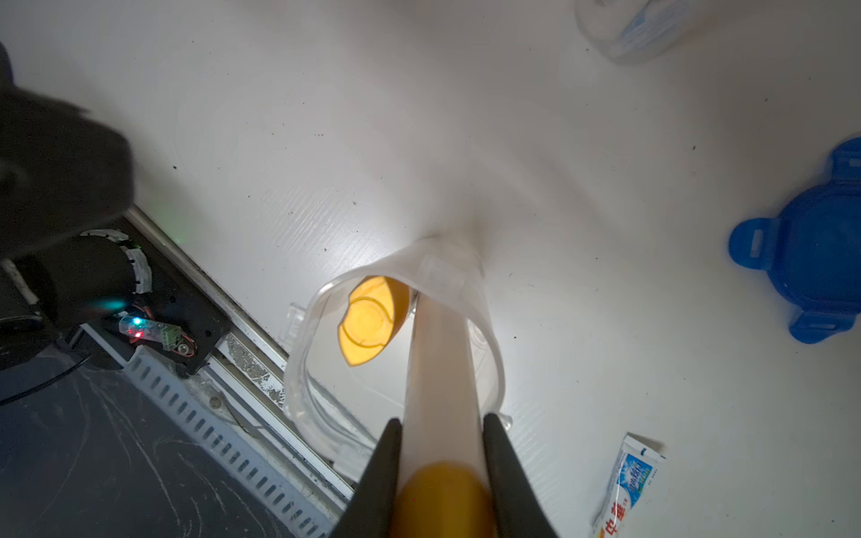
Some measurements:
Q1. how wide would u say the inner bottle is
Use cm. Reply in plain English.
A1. Approximately 2.4 cm.

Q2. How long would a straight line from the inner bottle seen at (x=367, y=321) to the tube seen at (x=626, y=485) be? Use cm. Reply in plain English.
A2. Just about 27.5 cm.

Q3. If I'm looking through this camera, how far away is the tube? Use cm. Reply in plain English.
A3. Its depth is about 25.6 cm.

